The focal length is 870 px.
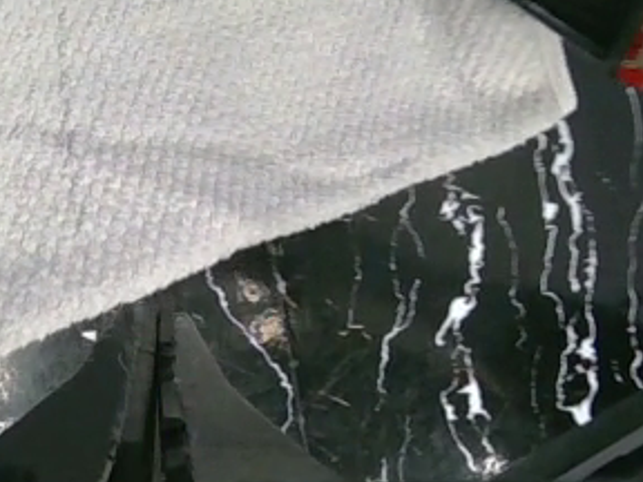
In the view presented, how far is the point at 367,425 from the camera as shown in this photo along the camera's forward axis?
0.329m

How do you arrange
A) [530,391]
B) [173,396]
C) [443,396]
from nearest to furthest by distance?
[173,396] < [443,396] < [530,391]

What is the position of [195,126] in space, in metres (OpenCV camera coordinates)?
(-0.036, -0.032, 0.243)

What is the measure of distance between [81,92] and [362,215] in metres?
0.119

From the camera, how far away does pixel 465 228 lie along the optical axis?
33.8cm

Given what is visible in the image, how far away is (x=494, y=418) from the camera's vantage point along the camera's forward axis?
0.369 metres

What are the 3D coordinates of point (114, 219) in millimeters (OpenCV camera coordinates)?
(-56, -6, 230)

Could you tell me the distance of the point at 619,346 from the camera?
40.9cm

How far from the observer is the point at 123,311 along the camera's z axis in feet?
0.848

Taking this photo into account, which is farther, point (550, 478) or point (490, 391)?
point (550, 478)

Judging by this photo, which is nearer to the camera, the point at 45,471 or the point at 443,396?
the point at 45,471

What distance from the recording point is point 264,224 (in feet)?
0.844

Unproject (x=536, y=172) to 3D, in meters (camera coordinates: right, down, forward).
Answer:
(0.081, -0.027, 0.355)

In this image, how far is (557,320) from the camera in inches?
14.94

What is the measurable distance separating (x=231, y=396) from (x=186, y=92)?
15.2 centimetres

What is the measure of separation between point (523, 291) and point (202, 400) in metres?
0.280

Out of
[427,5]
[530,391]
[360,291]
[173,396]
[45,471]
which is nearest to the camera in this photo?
[45,471]

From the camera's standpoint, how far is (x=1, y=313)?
215mm

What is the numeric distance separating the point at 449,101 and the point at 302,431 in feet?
0.405

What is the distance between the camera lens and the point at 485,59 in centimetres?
29.6

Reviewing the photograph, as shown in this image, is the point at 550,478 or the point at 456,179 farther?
the point at 550,478

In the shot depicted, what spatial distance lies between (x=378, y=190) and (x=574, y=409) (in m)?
0.174

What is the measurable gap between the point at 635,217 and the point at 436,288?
112 millimetres
